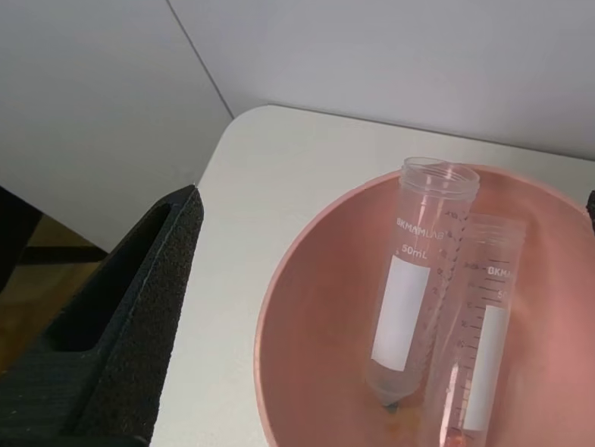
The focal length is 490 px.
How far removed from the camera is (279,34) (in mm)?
269

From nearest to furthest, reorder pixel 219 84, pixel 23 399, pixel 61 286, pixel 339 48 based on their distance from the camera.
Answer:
1. pixel 23 399
2. pixel 339 48
3. pixel 219 84
4. pixel 61 286

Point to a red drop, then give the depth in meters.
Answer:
(455, 443), 0.201 meters

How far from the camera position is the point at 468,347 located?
20.2cm

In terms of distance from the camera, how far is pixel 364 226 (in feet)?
0.73

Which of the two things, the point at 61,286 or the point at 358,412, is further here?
the point at 61,286

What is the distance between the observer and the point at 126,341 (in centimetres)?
8.3

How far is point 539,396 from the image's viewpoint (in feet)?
0.69

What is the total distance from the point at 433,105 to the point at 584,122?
0.08 m

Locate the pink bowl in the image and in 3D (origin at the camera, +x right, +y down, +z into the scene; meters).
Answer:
(335,310), at (0.019, 0.041, 0.234)

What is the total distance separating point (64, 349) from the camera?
80 millimetres

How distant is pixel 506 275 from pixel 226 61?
8.27 inches

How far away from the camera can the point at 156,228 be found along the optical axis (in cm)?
10.5

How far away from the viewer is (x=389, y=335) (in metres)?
0.21

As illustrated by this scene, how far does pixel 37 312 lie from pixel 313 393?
1117 millimetres

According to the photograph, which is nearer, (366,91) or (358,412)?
(358,412)

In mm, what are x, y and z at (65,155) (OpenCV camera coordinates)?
(-238, -70, 539)

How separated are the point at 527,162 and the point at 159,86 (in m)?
0.26

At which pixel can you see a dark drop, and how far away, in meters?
(392,407), 0.231 meters

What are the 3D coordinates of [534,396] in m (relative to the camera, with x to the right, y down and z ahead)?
(0.108, 0.079, 0.211)
